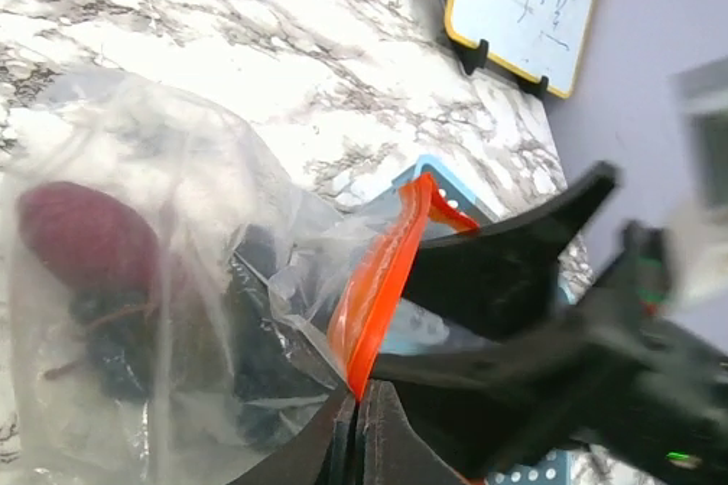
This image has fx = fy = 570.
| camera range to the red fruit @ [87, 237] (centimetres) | 26.7 |
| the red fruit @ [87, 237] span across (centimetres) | 6.6 |
